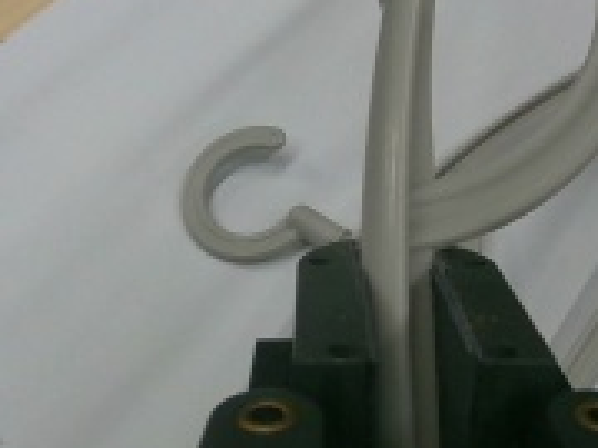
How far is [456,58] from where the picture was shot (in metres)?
0.366

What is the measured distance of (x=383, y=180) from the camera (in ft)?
0.329

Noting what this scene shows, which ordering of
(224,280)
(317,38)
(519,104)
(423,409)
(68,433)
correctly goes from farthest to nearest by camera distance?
1. (317,38)
2. (519,104)
3. (224,280)
4. (68,433)
5. (423,409)

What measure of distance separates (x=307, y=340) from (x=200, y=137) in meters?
0.280

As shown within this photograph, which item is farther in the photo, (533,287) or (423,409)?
(533,287)

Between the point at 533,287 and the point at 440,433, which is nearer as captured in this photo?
the point at 440,433

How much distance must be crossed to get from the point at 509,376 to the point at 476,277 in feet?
0.072

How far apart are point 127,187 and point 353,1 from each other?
0.527 ft

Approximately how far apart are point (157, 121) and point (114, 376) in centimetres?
13.3

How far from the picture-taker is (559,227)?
1.013 feet

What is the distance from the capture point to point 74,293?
1.017 ft

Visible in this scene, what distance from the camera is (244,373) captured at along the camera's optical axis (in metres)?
0.284

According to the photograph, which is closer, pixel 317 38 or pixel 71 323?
pixel 71 323

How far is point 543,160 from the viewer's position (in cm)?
10.2

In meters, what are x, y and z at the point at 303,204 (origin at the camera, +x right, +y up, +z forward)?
(0.003, 0.009, 0.325)

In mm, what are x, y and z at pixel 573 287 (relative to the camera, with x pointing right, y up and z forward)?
(114, -26, 293)

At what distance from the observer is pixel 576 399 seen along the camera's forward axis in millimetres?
71

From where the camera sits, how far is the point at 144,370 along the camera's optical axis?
28.8 centimetres

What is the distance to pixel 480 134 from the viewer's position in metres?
0.338

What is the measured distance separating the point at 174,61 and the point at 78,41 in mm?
57

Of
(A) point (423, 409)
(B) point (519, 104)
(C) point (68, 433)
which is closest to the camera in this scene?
(A) point (423, 409)

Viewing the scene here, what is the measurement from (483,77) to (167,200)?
16.5 cm

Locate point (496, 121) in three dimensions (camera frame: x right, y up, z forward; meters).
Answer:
(0.094, 0.049, 0.340)
